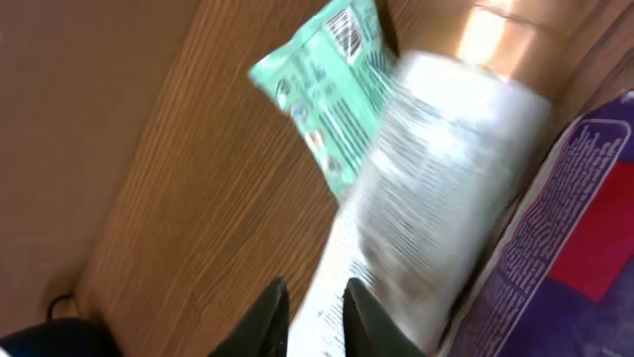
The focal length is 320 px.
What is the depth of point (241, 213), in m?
0.244
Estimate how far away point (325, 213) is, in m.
0.206
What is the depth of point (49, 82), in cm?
24.5
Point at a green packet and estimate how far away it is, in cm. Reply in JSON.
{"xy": [322, 75], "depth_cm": 18.7}
